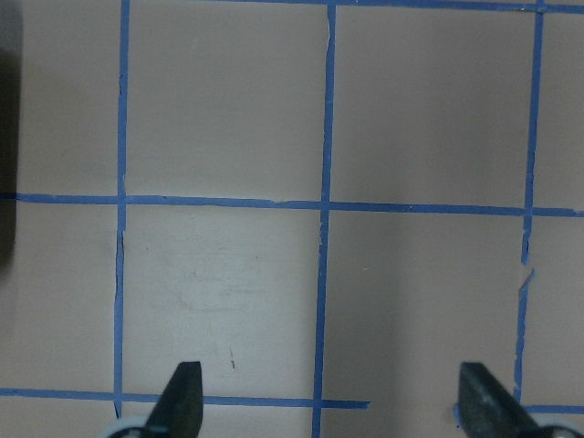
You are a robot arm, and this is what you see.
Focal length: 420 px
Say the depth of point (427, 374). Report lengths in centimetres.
51.4

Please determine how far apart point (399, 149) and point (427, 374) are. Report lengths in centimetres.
27.5

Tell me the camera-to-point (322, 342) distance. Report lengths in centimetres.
51.2

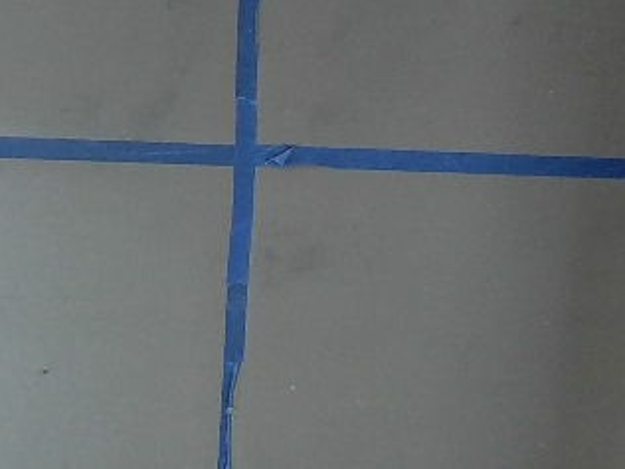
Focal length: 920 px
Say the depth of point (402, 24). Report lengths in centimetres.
44.2

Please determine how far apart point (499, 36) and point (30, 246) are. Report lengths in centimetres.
24.5

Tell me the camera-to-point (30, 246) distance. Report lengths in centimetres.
43.4

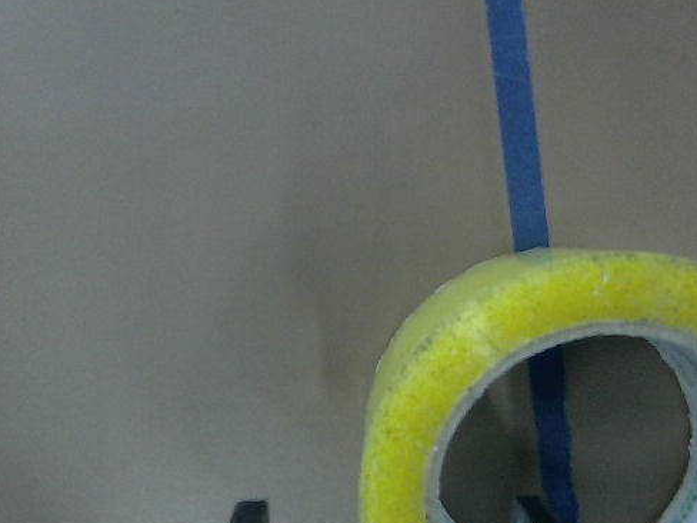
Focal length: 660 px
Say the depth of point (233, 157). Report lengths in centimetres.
19.4

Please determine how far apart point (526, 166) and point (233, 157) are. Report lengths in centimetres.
8.4

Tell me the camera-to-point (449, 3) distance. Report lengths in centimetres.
18.9

